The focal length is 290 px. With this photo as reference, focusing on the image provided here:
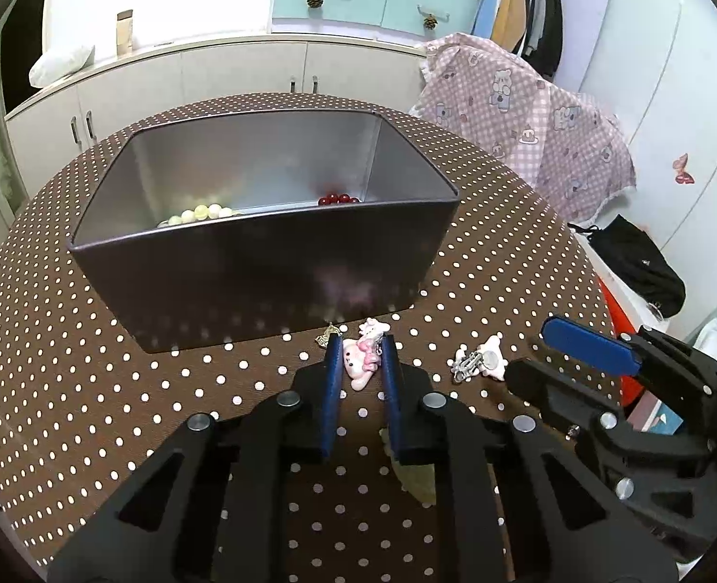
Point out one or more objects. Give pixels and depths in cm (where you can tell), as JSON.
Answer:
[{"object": "dotted table", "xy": [122, 368], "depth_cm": 10.1}, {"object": "pale green stone", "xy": [415, 477], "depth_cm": 9.6}, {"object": "pink charm", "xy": [360, 360], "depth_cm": 12.5}, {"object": "small gold trinket", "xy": [325, 336]}, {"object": "box", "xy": [265, 272], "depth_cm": 9.6}]

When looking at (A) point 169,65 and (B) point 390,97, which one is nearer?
(A) point 169,65

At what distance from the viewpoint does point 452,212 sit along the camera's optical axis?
4.06 inches

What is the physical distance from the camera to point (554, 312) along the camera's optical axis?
0.556 ft

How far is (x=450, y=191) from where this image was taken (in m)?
0.106

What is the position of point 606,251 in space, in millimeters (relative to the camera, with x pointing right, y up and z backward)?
(920, 128, -797)

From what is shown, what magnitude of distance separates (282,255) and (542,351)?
0.152 m

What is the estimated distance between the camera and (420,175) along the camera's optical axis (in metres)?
0.124

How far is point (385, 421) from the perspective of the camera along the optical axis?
113 millimetres

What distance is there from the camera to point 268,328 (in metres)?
0.124

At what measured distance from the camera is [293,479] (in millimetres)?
93

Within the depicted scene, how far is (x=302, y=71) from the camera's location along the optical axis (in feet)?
2.259

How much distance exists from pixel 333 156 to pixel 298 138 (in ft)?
0.085

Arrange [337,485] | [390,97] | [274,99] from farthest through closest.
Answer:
[390,97] → [274,99] → [337,485]

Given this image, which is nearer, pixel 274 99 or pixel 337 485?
pixel 337 485

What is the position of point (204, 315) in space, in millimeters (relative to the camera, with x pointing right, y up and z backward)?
(-59, -10, -103)

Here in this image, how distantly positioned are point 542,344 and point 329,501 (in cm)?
14.3

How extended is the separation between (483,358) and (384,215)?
8.7 centimetres
